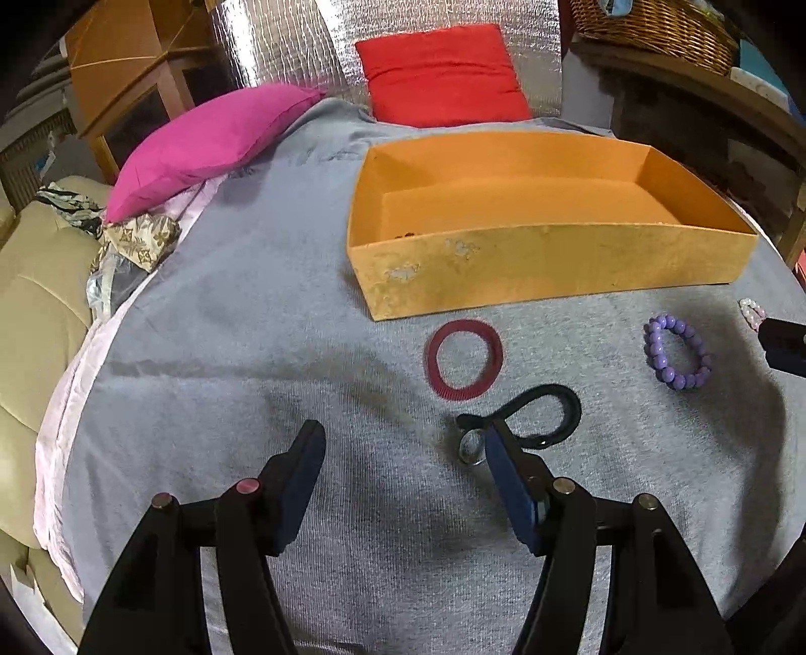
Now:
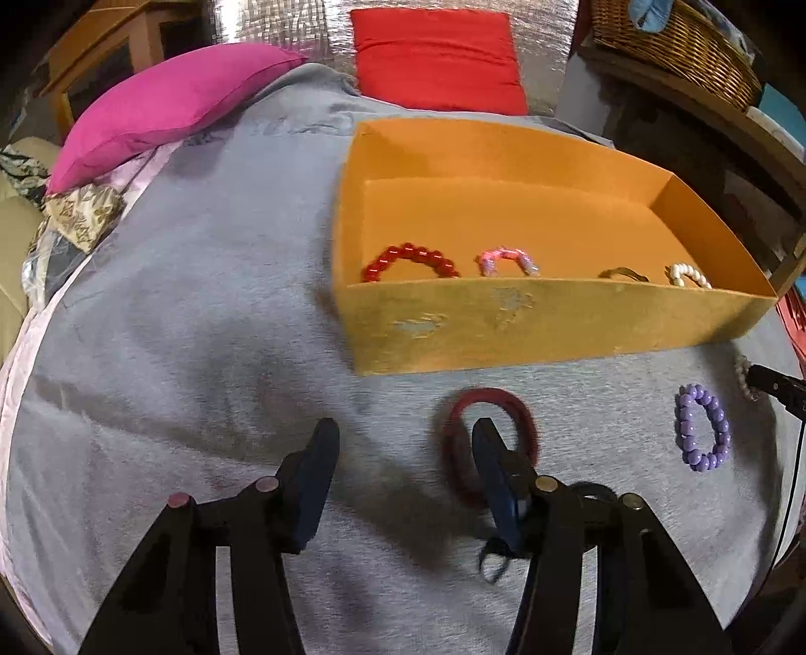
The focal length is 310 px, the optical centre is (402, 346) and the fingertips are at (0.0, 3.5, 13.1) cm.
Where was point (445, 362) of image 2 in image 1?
[431, 302]
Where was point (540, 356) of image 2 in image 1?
[509, 297]
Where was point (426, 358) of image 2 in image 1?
[416, 300]
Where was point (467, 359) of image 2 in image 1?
[447, 300]
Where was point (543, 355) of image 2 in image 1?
[512, 296]
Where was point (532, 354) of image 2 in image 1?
[502, 295]
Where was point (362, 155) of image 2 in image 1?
[374, 172]
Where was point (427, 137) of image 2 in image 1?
[425, 152]
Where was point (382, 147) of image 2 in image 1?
[390, 164]
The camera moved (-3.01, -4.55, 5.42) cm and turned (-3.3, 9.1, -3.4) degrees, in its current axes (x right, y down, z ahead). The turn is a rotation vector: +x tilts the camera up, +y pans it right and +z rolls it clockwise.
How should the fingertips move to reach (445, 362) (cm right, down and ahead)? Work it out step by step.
In image 1: (431, 302)
Lens distortion: small
Without the rotation = (431, 302) rotated by (3.3, -9.1, 3.4) degrees = (385, 284)
Disparity in y = 284 − 362 = -78 px
Pixels from centre = 284 − 346 = -62 px
Depth = (focal length × move down − pixels from centre × move ahead) / disparity = (310 × (-4.55) − (-62) × 5.42) / (-78) = (-1410.5 − (-336.04)) / (-78) = -1074.46 / (-78) = 13.8 cm
Right of the camera = (x − centre x) × depth / focal length = (445 − 402) × 13.8 / 310 = 1.9 cm
Down from the camera = (y − centre y) × depth / focal length = (362 − 346) × 13.8 / 310 = 0.7 cm
Offset = (right, down, depth) − fingertips = (1.9, 0.7, 13.8) − (0.0, 3.5, 13.1) = (1.9, -2.8, 0.7) cm
Between the fingers? no
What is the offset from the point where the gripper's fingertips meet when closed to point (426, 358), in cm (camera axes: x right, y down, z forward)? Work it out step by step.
In image 1: (416, 300)
Lens distortion: small
Without the rotation = (416, 300) rotated by (3.3, -9.1, 3.4) degrees = (370, 281)
Disparity in y = 281 − 358 = -77 px
Pixels from centre = 281 − 346 = -65 px
Depth = (focal length × move down − pixels from centre × move ahead) / disparity = (310 × (-4.55) − (-65) × 5.42) / (-77) = (-1410.5 − (-352.3)) / (-77) = -1058.2 / (-77) = 13.7 cm
Right of the camera = (x − centre x) × depth / focal length = (426 − 402) × 13.7 / 310 = 1.1 cm
Down from the camera = (y − centre y) × depth / focal length = (358 − 346) × 13.7 / 310 = 0.5 cm
Offset = (right, down, depth) − fingertips = (1.1, 0.5, 13.7) − (0.0, 3.5, 13.1) = (1.1, -3.0, 0.6) cm
Between the fingers? no
